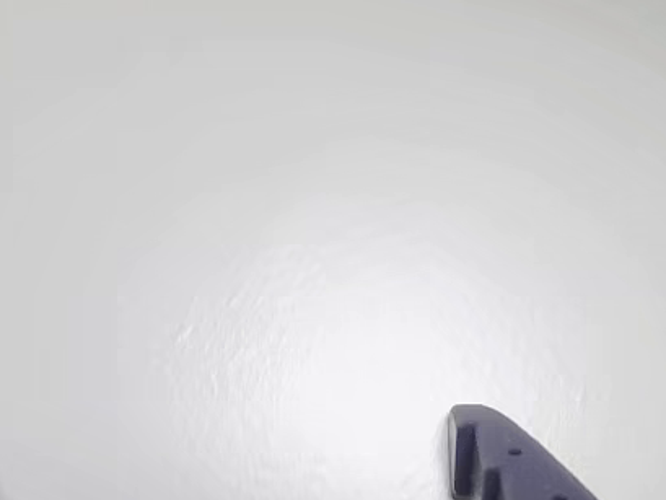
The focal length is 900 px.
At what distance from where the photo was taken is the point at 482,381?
135 millimetres

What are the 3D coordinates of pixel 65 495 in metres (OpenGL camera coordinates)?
(-0.042, -0.038, -0.130)

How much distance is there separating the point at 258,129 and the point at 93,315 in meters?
0.04

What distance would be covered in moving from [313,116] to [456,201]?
0.093 ft

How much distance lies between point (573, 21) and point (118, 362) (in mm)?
102

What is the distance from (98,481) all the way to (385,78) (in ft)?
0.27

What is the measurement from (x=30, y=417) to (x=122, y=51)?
0.225ft

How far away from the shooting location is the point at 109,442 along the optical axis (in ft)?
0.43

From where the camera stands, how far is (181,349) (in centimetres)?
13.8

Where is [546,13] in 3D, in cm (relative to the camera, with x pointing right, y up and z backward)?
(3.9, 4.4, -15.9)

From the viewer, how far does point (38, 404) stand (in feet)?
0.44

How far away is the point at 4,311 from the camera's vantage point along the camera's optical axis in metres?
0.14

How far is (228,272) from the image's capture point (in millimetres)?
142

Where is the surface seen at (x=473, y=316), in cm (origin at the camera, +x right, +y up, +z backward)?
(2.2, -1.0, -13.9)

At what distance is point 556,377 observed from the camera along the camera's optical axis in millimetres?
134

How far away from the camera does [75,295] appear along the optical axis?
0.14m

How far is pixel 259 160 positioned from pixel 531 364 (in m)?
0.06

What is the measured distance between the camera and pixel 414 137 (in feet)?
0.49
